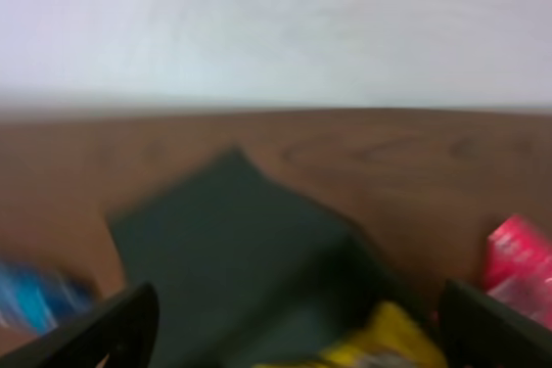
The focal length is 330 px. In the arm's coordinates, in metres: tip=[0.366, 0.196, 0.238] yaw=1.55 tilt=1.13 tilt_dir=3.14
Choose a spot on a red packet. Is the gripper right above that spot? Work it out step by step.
Red packet: at (536, 279)
Where the gripper would land: below the image
Offset right in the image ≈ 0.237 m
Offset up in the image ≈ 0.109 m
Image right, in the arm's axes = (cos(yaw), sin(yaw)) = (cos(1.55), sin(1.55)) = (0.021, 1.000)
Image up, in the arm's axes = (-sin(yaw), cos(yaw)) = (-1.000, 0.021)
Move = offset right × image right + offset up × image up = 0.237 × (0.021, 1.000) + 0.109 × (-1.000, 0.021) = (-0.104, 0.239) m
Target = tip + move = (0.366, 0.196) + (-0.104, 0.239) = (0.262, 0.435) m
Distance to move = √((-0.104)² + 0.239²) = 0.261 m
Lined up (within 0.02 m)? 0.261 ≥ 0.02, so no
